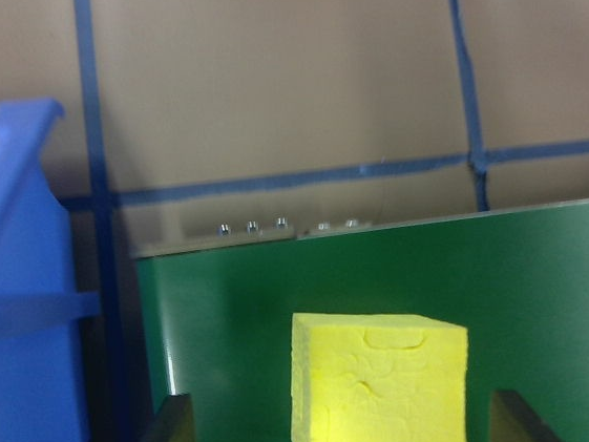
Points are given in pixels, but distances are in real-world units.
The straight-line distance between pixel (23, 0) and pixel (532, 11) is 33.3 centimetres.
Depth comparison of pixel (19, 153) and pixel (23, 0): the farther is pixel (23, 0).
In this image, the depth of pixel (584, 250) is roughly 24.6 centimetres.
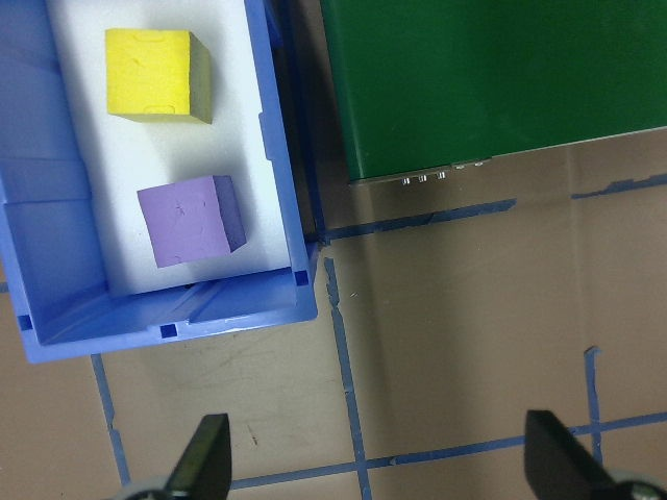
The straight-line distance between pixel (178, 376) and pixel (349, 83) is 32.3 centimetres.
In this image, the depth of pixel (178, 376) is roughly 47.9 centimetres.
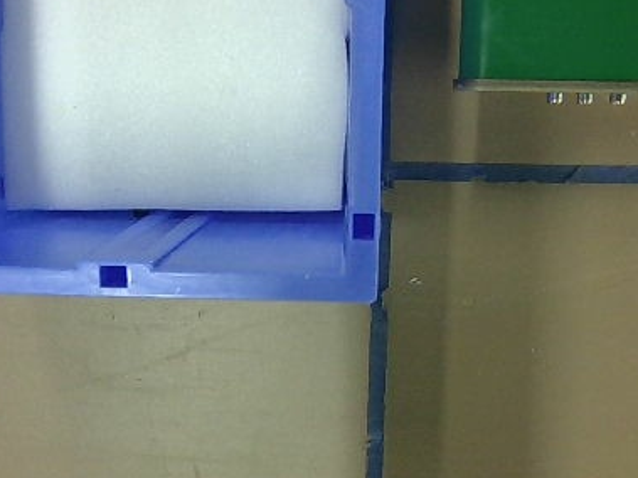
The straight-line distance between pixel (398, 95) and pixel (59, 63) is 17.3 centimetres.
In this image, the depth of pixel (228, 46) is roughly 38.5 centimetres.
